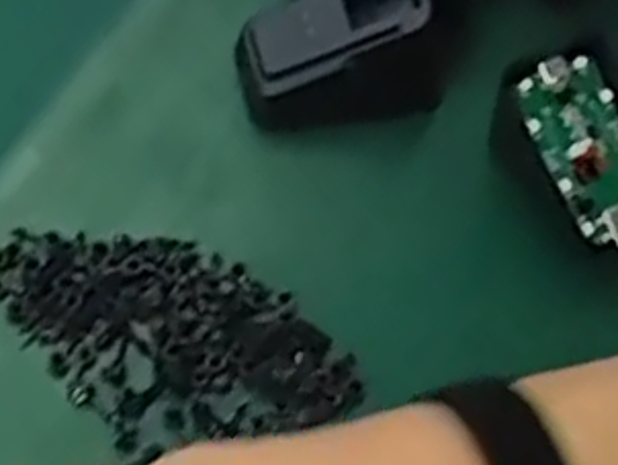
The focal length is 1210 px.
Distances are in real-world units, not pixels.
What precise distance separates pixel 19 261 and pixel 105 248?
0.03 m

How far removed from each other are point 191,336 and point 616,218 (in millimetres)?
142

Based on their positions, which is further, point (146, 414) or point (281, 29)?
point (281, 29)

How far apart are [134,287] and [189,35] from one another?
0.11m

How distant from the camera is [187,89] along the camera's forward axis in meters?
0.43

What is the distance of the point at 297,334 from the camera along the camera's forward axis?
0.38 meters

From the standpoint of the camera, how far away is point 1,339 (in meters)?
0.38

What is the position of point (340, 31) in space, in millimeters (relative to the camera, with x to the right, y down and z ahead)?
(10, -66, 413)

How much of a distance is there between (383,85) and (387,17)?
0.02 metres

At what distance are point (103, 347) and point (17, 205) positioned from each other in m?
0.06

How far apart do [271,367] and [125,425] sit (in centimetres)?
4.8

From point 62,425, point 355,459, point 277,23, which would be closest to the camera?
point 355,459

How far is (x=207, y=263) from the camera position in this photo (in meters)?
0.40

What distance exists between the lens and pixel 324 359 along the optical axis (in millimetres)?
379

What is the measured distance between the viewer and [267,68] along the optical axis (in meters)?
0.42

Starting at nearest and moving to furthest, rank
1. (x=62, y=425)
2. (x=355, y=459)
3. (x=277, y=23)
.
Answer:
(x=355, y=459) < (x=62, y=425) < (x=277, y=23)

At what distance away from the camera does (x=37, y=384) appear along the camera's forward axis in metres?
0.37

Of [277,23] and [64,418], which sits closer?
[64,418]

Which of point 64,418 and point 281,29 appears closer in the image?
point 64,418

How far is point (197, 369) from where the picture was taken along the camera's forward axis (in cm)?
37.4

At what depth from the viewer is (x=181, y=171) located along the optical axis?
1.350 feet

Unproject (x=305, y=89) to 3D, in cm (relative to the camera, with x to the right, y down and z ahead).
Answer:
(-0.1, -4.8, 41.8)

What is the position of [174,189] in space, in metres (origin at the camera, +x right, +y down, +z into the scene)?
(-0.045, -0.014, 0.408)
